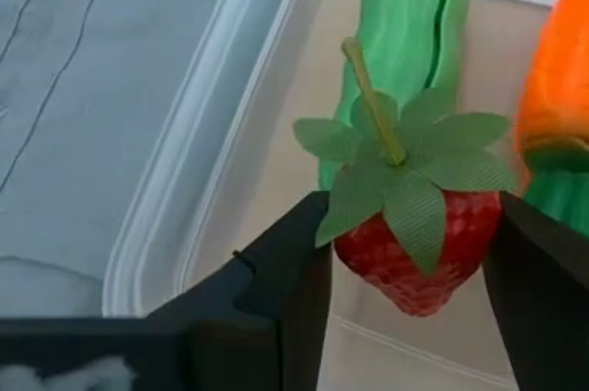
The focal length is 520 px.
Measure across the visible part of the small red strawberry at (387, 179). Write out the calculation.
True span ≈ 4.2 cm
Opposite edges: (296, 132), (492, 235)
Span in the image = √((492 - 296)² + (235 - 132)²) = 221 px
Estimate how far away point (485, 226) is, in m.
0.087
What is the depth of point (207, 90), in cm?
17.3
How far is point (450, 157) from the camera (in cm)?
8.9
